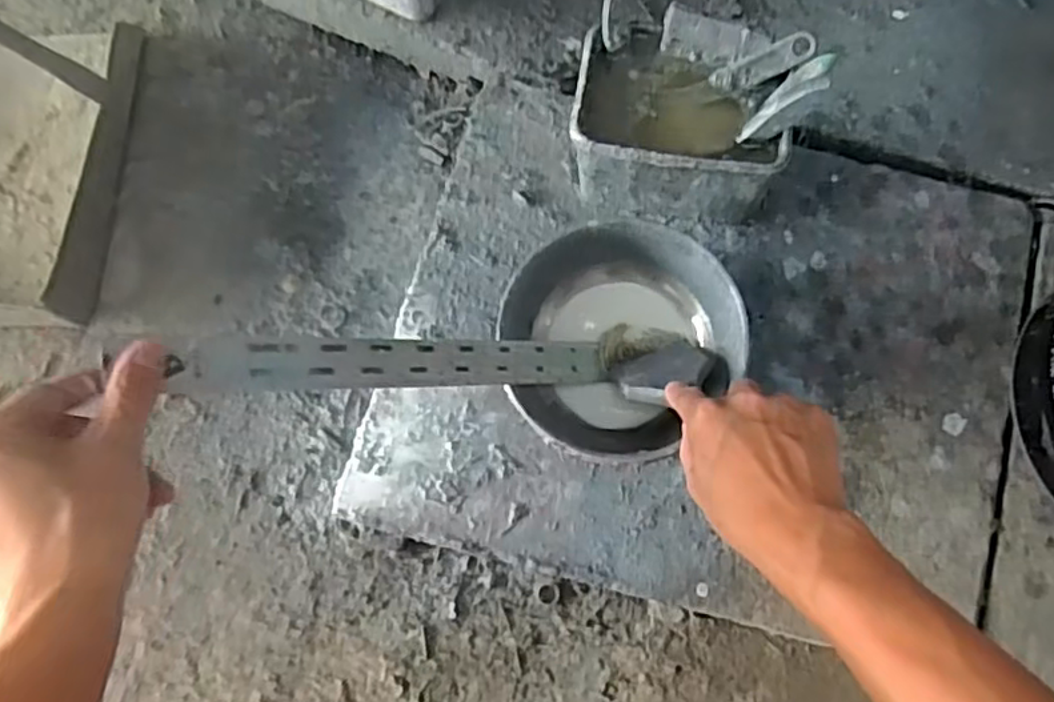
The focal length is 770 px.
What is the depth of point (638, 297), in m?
0.536
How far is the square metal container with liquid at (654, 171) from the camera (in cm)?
60.2
